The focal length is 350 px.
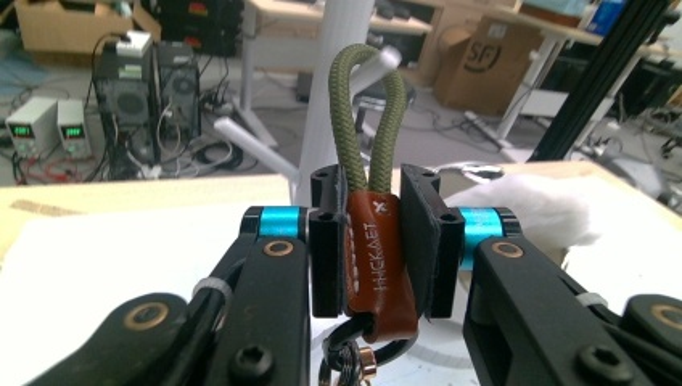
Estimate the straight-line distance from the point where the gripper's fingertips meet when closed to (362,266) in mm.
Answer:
24

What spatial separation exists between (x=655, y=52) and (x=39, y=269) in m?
4.241

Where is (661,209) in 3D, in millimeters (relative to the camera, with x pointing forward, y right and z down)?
(580, 536, 28)

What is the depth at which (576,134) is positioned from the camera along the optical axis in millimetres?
1323

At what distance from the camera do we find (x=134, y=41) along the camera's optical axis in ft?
4.578

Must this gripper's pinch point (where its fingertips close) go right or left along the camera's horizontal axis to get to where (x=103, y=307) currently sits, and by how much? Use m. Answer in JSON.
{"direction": "left", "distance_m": 0.181}

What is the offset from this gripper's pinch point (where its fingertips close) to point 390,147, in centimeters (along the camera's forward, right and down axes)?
(0.3, 0.7, -2.3)

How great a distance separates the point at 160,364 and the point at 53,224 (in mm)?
336

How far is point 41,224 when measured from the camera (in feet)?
0.978

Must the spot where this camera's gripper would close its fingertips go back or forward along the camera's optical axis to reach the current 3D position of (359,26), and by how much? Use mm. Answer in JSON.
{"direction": "forward", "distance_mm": 64}

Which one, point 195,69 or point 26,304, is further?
point 195,69

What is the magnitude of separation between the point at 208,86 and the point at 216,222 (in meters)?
1.882

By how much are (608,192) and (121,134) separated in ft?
4.806

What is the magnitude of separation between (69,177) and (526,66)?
9.145ft

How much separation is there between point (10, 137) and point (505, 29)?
8.935ft

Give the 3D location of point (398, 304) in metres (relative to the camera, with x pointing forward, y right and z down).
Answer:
(0.090, 0.015, 0.029)

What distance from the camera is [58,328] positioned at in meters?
0.233

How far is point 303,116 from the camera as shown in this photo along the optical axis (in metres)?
2.027

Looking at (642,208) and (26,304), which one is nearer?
(26,304)

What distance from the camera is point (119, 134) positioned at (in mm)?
1284

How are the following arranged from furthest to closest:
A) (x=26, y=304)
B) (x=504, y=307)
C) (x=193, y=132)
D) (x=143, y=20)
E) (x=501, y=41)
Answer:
1. (x=501, y=41)
2. (x=143, y=20)
3. (x=193, y=132)
4. (x=26, y=304)
5. (x=504, y=307)

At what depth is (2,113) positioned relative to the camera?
1.449m

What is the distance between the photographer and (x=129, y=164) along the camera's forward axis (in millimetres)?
1324

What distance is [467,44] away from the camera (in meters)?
2.415

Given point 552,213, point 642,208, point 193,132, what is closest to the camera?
point 552,213

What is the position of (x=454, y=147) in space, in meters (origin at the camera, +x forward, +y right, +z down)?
(2.186, 0.708, -0.288)

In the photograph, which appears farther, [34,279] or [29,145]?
[29,145]
